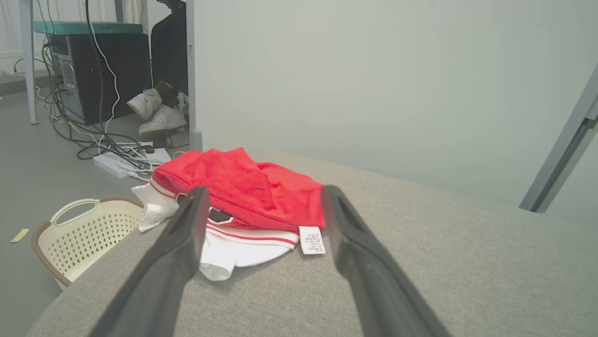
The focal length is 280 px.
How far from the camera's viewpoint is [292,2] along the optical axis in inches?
28.28

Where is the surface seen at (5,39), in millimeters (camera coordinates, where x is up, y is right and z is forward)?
(929, -2088, 1748)

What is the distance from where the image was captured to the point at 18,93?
70.48 inches

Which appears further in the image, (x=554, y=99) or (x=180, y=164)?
(x=554, y=99)

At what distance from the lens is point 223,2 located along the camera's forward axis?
2.499 ft

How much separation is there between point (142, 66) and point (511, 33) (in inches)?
70.71

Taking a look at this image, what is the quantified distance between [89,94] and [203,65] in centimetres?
99.0

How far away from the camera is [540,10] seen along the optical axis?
0.60m

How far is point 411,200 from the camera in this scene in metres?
0.44

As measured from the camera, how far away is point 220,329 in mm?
224

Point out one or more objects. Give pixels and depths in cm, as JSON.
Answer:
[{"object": "garment", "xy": [243, 190], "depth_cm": 30.1}, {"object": "computer tower", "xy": [100, 75], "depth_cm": 141.7}]

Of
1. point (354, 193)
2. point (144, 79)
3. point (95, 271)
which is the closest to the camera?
point (95, 271)

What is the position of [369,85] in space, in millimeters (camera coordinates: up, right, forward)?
(213, 179, 749)

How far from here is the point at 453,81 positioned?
2.271 ft

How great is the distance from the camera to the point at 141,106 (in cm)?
130.1

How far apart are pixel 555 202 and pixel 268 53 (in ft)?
2.74

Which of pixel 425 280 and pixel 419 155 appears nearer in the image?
pixel 425 280

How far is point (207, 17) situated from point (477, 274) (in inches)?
33.75
